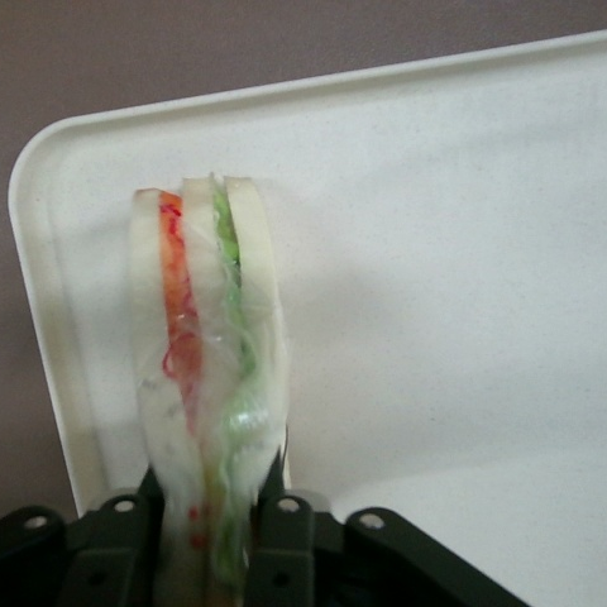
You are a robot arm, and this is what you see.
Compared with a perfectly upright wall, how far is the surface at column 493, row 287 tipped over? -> 90 deg
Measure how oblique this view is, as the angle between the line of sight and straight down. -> 10 deg
